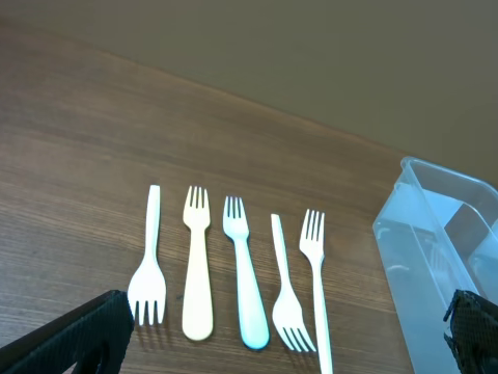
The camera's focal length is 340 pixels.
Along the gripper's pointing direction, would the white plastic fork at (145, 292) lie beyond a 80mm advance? yes
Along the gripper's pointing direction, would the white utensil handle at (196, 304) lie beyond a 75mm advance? yes
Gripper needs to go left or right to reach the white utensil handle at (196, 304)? left
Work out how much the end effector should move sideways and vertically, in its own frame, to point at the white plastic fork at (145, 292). left by 110mm, down by 108mm
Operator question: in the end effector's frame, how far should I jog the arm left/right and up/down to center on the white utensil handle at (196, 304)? left by 74mm, down by 122mm
